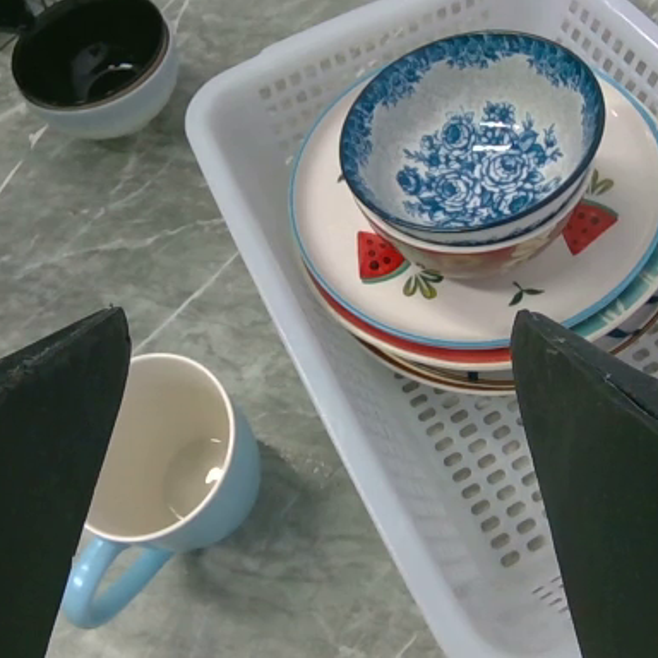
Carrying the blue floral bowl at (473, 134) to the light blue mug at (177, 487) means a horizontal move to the left in the frame.
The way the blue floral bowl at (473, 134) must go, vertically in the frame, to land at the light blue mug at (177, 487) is down.
